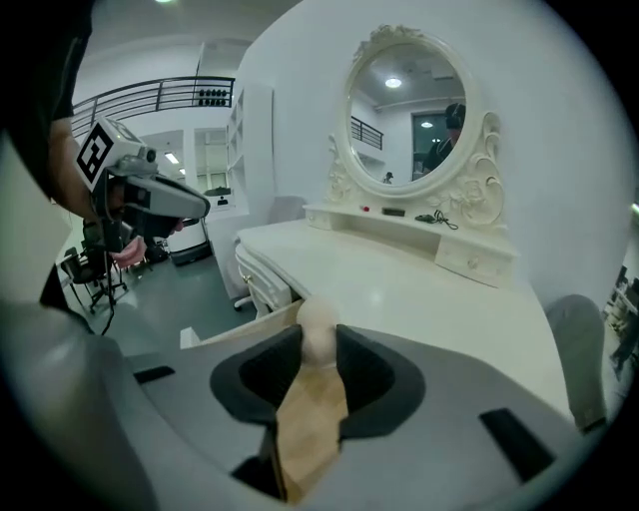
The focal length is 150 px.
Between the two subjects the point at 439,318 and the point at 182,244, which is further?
the point at 182,244

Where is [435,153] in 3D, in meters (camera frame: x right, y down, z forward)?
(0.365, -0.315, 0.346)

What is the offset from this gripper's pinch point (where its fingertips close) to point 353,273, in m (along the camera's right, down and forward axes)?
(0.079, -0.012, 0.197)

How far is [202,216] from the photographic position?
0.515ft

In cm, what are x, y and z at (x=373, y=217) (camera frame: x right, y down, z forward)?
(16.4, -11.0, 42.6)

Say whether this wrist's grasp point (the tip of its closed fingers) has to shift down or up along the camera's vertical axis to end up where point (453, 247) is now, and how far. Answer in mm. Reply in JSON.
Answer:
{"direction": "up", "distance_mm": 69}

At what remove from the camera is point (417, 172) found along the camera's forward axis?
15.97 inches

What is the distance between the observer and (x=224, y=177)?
3568 millimetres

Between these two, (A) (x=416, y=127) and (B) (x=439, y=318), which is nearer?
(B) (x=439, y=318)

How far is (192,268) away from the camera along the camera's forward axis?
1.83 metres

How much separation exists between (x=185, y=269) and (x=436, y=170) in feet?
9.13

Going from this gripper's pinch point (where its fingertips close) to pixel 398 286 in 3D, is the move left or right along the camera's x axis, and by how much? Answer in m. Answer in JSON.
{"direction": "right", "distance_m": 0.154}

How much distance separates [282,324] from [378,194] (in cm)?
50.7

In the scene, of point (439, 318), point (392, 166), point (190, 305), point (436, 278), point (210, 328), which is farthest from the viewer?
point (190, 305)

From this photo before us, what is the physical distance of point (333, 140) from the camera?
1.887 ft

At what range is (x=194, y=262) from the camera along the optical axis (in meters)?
2.00

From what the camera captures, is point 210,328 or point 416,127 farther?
point 210,328

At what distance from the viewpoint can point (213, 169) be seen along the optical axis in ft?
10.65

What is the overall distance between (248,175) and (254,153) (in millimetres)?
191

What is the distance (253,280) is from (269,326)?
0.22 meters

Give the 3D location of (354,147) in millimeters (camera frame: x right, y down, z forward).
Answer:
(154, -455, 554)

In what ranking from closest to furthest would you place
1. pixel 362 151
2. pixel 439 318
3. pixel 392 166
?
pixel 439 318 → pixel 392 166 → pixel 362 151

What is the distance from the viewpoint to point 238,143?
45.01 inches

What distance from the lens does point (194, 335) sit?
18.7cm

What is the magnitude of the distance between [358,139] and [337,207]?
0.31m

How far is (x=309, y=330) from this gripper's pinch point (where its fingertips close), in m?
0.007

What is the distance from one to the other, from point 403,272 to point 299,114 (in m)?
1.06
